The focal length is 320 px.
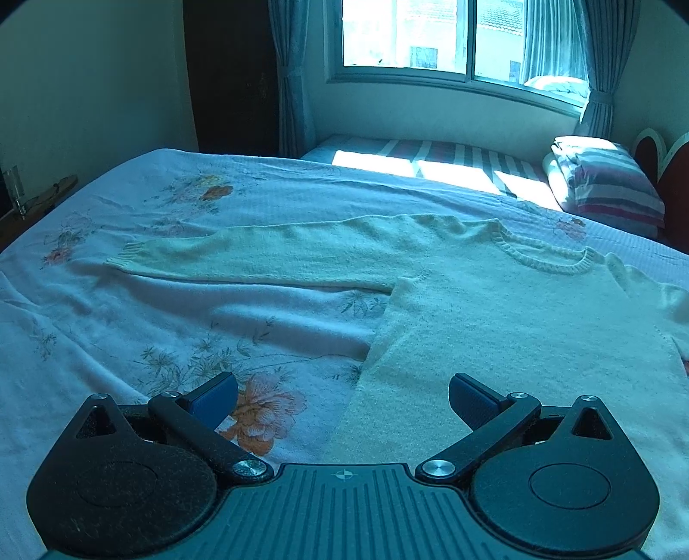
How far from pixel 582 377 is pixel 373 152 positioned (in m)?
1.62

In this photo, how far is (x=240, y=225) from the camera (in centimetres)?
44.0

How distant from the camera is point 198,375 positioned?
9.95 inches

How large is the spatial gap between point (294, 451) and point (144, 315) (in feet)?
0.76

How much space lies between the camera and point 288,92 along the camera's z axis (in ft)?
5.66

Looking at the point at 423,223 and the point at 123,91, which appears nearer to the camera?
the point at 423,223

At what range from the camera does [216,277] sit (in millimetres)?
349

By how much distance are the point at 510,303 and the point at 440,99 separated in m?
1.82

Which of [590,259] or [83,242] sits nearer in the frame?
[590,259]

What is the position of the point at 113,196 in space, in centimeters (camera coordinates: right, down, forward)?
(-50.8, -22.2, 54.8)

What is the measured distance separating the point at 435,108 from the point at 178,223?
5.852 feet

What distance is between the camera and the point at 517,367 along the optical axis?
243 mm

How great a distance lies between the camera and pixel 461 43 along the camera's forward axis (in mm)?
1411

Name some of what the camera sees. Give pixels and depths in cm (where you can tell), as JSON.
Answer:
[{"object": "striped mattress", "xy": [430, 155], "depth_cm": 157.6}, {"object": "striped folded pillow", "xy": [611, 185], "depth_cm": 92.7}, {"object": "window", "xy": [430, 34]}, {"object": "dark side table", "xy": [38, 198]}, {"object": "cream knit sweater", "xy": [495, 310], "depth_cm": 29.7}, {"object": "floral bedsheet", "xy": [128, 310], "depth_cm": 31.3}]

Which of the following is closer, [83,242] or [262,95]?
[83,242]

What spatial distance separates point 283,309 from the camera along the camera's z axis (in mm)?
309

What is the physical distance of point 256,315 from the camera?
0.984 ft

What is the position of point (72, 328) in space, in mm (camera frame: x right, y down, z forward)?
(-331, 38, 286)
